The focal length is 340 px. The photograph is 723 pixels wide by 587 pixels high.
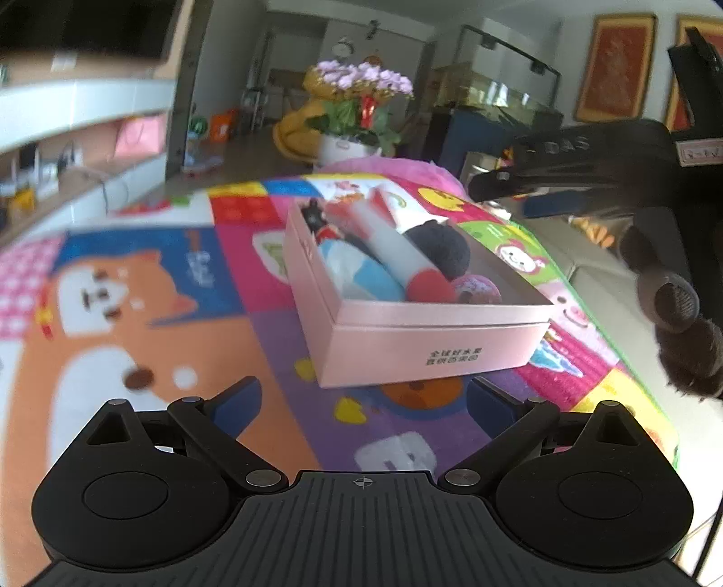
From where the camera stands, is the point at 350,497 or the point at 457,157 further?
the point at 457,157

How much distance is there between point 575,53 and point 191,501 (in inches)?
130.17

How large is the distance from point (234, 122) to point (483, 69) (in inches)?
125.81

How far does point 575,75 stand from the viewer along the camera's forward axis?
1.893m

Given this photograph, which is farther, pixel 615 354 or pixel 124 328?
pixel 615 354

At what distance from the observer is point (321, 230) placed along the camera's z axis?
0.312m

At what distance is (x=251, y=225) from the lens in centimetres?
40.4

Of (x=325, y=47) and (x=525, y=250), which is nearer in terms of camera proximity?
(x=525, y=250)

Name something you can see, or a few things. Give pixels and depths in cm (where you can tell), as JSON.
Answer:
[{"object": "dark fuzzy ball", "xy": [441, 251], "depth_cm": 28.4}, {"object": "pink box", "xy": [407, 348], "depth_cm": 21.5}, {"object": "mat", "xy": [136, 316], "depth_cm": 22.0}, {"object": "pink ball", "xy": [477, 289]}]

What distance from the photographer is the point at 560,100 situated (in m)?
2.108

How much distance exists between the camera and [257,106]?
4671mm

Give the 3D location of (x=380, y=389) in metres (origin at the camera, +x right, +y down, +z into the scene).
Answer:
(0.012, 0.062, 0.226)

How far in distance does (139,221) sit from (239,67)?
481.8 cm

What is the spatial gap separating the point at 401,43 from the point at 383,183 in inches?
206.14

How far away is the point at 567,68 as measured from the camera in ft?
6.444

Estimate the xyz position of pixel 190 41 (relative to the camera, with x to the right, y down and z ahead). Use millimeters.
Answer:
(-1220, -1823, 1649)

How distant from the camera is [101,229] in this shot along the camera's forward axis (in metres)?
0.305

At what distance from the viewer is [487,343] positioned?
243 millimetres
